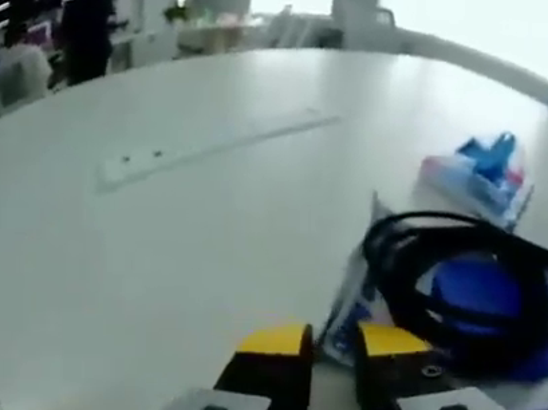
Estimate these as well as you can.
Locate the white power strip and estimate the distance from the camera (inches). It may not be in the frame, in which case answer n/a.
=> (211, 144), 10.7 inches
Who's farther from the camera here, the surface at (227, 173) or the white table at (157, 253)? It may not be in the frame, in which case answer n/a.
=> The surface at (227, 173)
